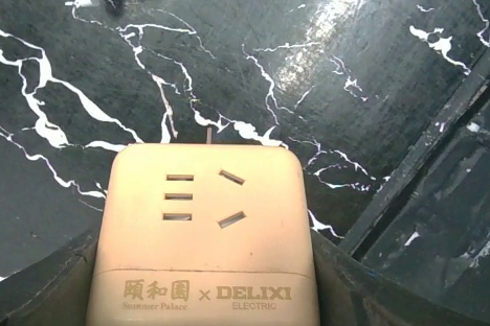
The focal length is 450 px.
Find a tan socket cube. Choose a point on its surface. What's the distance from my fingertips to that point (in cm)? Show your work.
Where the fingertips would meet: pixel (204, 234), depth: about 14.9 cm
Tan socket cube: pixel (202, 309), depth: about 10.1 cm
Ahead = object depth - fingertip depth = 10.1 - 14.9 = -4.8 cm
Right of the fingertips: about 0.0 cm
Down from the fingertips: about 1.1 cm
Total distance = sqrt(ahead^2 + right^2 + down^2) = sqrt((-4.8)^2 + 0.0^2 + 1.1^2) = 4.9 cm
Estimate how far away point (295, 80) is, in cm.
25.3
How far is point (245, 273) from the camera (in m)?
0.11
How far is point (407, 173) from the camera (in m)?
0.28
